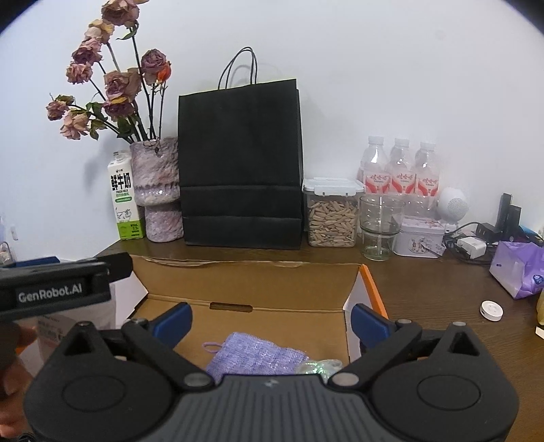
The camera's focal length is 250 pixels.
**As seen in the photo, which lies farther from the camera: the spot at (155, 77) or the spot at (318, 296)?
(a) the spot at (155, 77)
(b) the spot at (318, 296)**
(a) the spot at (155, 77)

**Is the spot at (318, 232) more remote from the camera than the spot at (77, 161)?
(a) No
(b) Yes**
(a) No

**How far into the scene is the spot at (327, 282), counting from the camera?
(a) 13.6cm
(b) 6.2cm
(c) 65.4cm
(d) 29.9cm**
(d) 29.9cm

**camera to the spot at (263, 101) distance pls
(a) 41.5cm
(b) 78.8cm
(c) 21.9cm
(d) 11.6cm**
(a) 41.5cm

**what's the real distance the spot at (327, 282) to the spot at (366, 262)
(a) 10.2cm
(b) 58.1cm
(c) 32.5cm
(d) 18.2cm**
(d) 18.2cm

